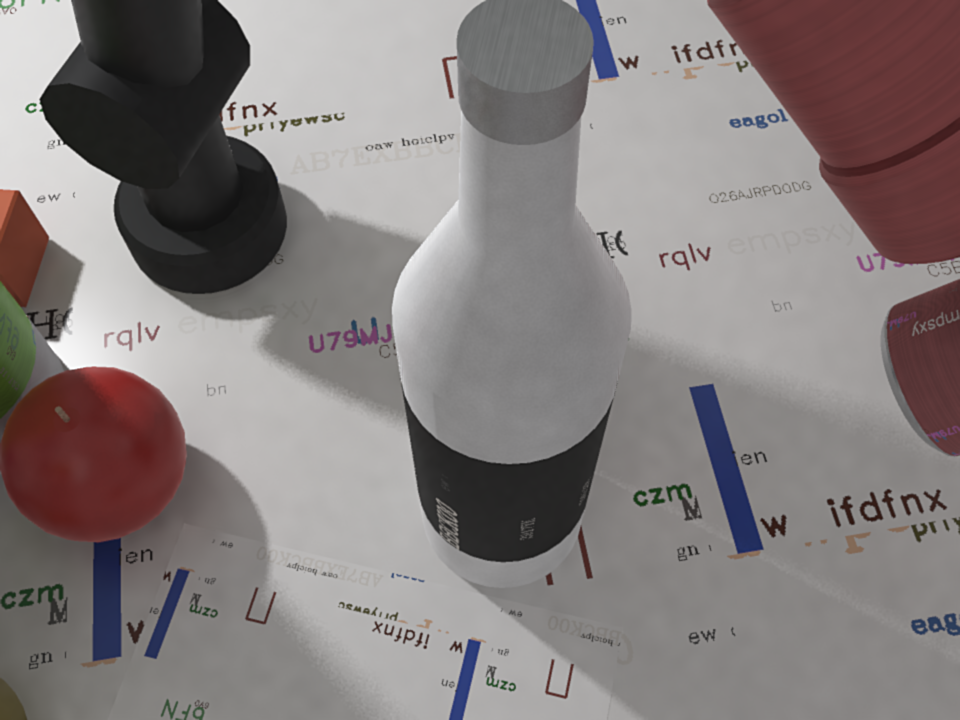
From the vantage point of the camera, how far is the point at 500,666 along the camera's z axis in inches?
18.03

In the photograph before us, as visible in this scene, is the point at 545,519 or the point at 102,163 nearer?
the point at 545,519

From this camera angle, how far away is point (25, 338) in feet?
1.56

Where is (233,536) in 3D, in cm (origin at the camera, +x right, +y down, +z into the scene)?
(-11.6, 8.3, 48.6)

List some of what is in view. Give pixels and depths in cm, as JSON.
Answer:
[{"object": "bottle", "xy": [511, 309], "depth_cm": 28.5}]

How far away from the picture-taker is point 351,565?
1.573ft

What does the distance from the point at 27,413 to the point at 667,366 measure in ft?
0.99

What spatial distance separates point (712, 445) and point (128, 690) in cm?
29.2

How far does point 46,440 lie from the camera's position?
0.43 metres

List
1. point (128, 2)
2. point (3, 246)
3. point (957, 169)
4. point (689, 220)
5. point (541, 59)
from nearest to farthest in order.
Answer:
point (541, 59) → point (957, 169) → point (128, 2) → point (3, 246) → point (689, 220)

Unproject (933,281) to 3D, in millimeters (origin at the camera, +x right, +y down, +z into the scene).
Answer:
(242, -42, 552)

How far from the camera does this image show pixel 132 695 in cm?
45.2

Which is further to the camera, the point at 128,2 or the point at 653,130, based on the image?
the point at 653,130

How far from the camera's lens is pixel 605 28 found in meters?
0.64

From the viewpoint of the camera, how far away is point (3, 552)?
1.585ft

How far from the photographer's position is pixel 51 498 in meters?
0.43

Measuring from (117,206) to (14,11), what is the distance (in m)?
0.21

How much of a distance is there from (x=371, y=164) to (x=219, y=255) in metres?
0.11
